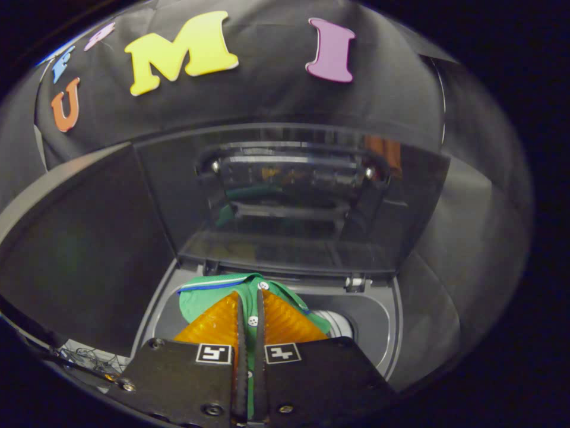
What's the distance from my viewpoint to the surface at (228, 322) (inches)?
3.7 in.
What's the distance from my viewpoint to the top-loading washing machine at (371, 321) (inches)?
8.0 in.
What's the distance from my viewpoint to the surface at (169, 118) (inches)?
16.7 in.
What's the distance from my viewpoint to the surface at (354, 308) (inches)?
9.0 in.
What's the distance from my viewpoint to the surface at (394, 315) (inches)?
7.1 in.
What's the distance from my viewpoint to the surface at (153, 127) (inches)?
17.2 in.
